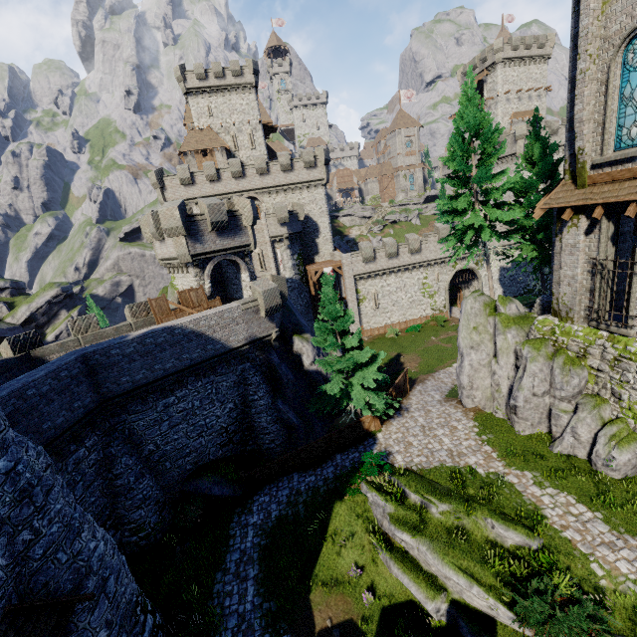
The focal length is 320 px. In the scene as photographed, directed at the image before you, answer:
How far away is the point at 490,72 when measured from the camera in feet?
184

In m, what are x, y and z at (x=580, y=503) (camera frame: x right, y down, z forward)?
(10.19, 7.17, 12.38)

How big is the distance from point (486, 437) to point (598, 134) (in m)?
14.4

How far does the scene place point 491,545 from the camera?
11586mm

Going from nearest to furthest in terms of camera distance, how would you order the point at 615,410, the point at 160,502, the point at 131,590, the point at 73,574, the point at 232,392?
the point at 73,574 < the point at 131,590 < the point at 615,410 < the point at 160,502 < the point at 232,392

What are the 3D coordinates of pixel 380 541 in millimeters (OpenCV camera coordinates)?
(2617, 9400, 13398)

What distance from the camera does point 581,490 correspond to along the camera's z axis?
1285 centimetres

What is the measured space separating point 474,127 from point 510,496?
19.0m

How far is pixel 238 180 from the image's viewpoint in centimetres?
3900

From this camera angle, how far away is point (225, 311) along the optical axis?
19.2 metres

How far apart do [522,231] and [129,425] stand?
1071 inches

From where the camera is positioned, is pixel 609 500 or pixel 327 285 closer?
pixel 609 500

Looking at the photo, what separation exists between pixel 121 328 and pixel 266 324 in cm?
863

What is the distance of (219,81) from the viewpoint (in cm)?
4622

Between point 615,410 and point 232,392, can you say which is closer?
point 615,410

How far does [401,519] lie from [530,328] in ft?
40.2

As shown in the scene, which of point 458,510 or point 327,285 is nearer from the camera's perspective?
point 458,510

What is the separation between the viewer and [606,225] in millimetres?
13461

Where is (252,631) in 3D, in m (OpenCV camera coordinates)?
(-2.53, 11.99, 12.20)

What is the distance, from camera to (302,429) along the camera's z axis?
22000mm

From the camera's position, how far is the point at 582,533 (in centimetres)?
1128

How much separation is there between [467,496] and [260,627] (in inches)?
380

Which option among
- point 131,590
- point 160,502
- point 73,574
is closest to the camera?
point 73,574
